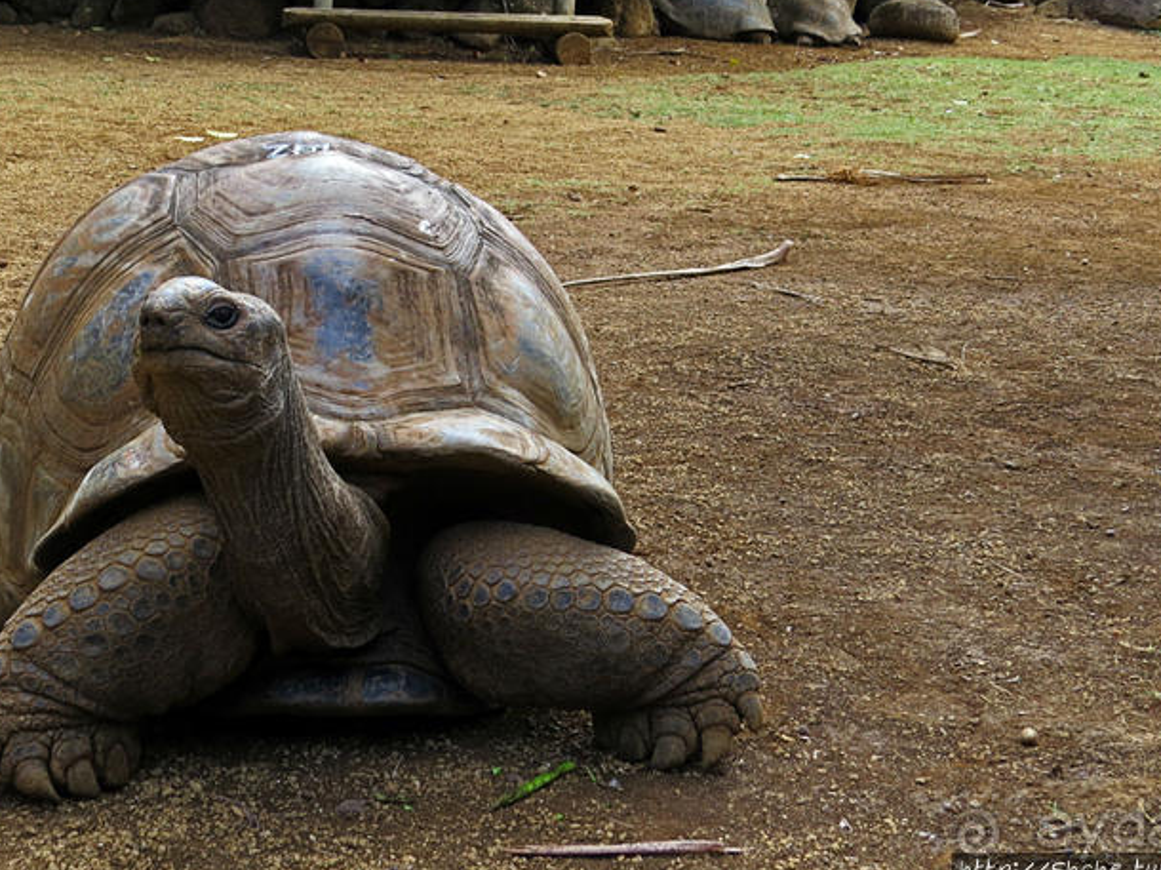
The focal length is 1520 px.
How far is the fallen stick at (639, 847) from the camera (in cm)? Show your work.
Edges: (507, 853), (738, 845)
True span ≈ 26.3 cm
Span in the image = √((738 - 507)² + (853 - 845)²) = 231 px
Depth = focal length × true span / span in the image = 1520 × 26.3 / 231 = 173.1 cm
